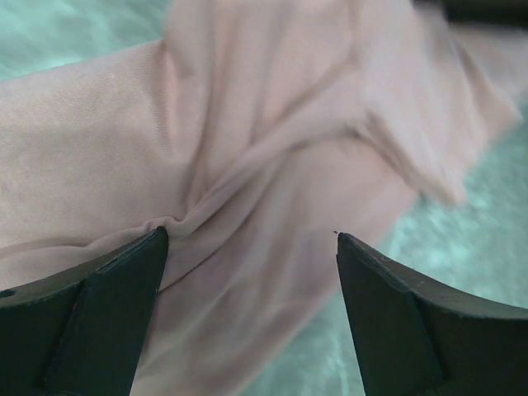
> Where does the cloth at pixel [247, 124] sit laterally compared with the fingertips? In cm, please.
From here, 0.2 cm left.
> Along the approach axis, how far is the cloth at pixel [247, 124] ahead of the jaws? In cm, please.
I'd say 5.1 cm.
